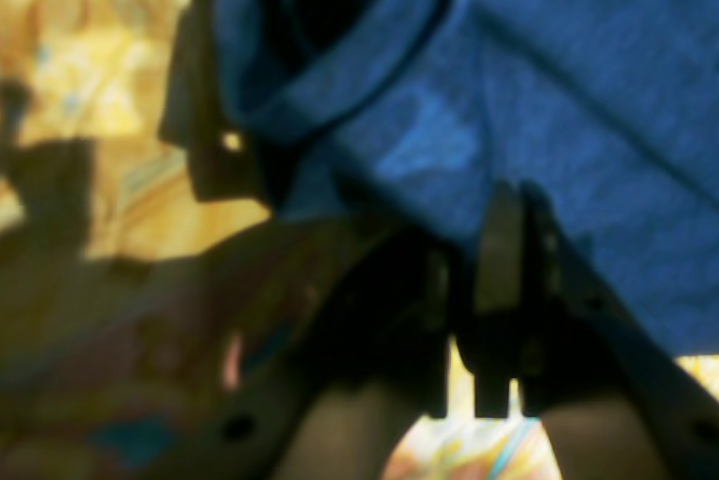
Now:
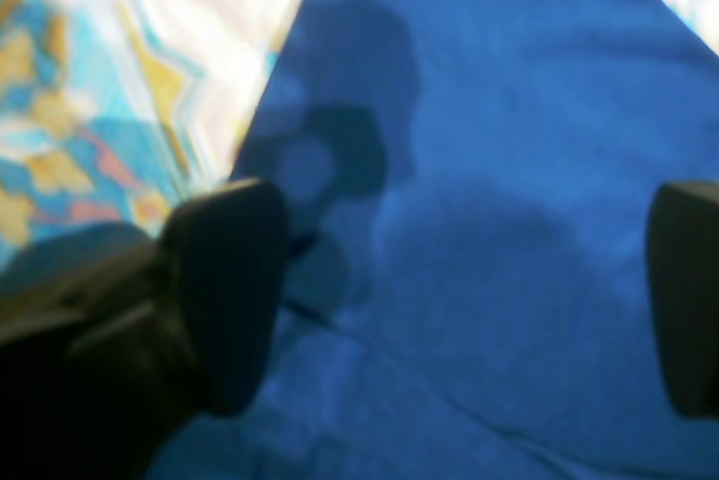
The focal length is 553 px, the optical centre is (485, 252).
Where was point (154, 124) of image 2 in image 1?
out of view
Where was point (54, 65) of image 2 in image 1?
out of view
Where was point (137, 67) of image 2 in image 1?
out of view
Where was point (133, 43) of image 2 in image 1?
out of view
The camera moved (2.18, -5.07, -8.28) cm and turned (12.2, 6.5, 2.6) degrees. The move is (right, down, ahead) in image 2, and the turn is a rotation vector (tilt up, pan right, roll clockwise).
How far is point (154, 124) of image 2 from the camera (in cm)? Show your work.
In image 1: out of view, so can't triangulate
Depth by eye ~ 18.1 cm
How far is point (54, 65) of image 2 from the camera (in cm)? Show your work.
In image 1: out of view, so can't triangulate
Depth by eye ~ 16.6 cm
